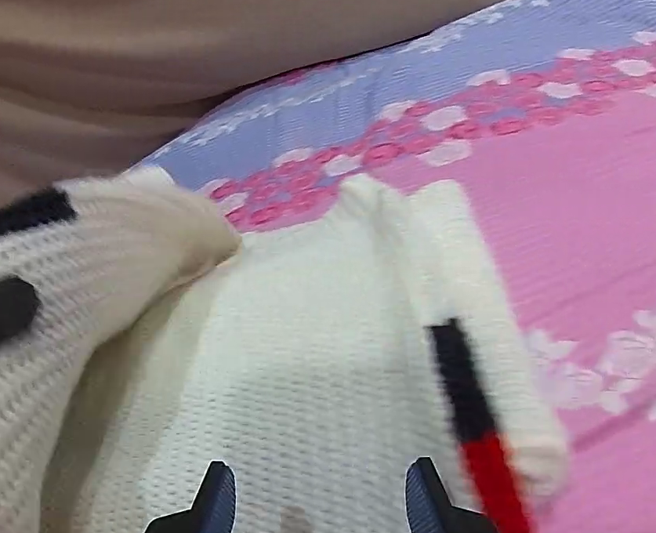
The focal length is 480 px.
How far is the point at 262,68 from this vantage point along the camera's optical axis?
617 millimetres

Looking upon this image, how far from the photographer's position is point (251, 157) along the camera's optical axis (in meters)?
0.480

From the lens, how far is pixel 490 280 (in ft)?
0.702

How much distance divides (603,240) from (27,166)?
794 millimetres

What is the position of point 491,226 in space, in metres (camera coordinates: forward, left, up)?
(0.260, -0.091, 0.024)

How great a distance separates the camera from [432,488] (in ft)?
0.330

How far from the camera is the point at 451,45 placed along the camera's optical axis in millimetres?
484

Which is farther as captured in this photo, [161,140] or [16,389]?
[161,140]

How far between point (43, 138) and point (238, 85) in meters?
0.318

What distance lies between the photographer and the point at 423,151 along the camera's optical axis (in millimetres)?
353

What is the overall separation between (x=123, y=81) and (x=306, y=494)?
0.625 m

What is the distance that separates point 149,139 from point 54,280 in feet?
1.989

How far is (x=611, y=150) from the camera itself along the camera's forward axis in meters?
0.271

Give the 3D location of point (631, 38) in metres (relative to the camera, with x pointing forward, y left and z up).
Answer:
(0.384, -0.305, 0.251)

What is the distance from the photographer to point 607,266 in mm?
202

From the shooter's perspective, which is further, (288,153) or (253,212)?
(288,153)

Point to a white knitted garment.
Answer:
(302, 377)

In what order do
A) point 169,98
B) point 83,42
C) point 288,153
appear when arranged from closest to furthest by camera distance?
point 288,153, point 83,42, point 169,98
